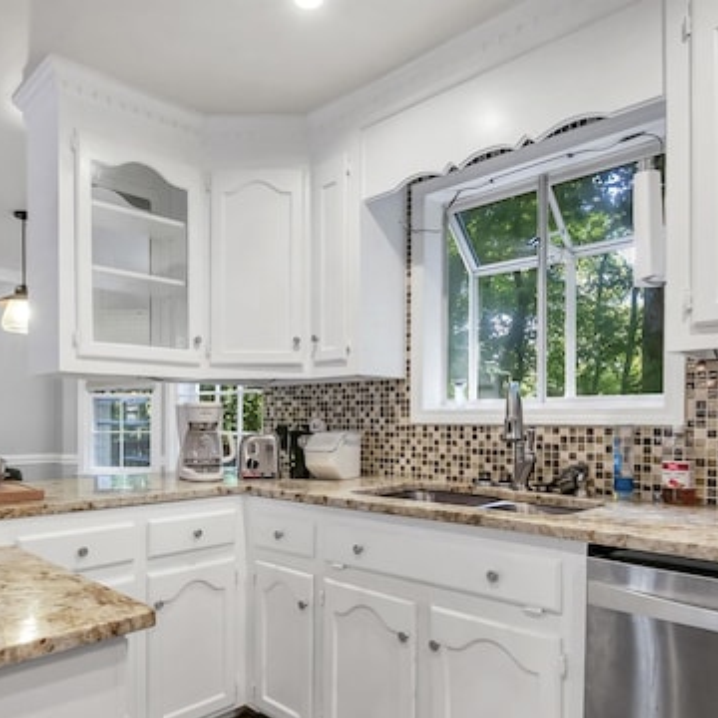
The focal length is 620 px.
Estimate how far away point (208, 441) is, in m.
2.54
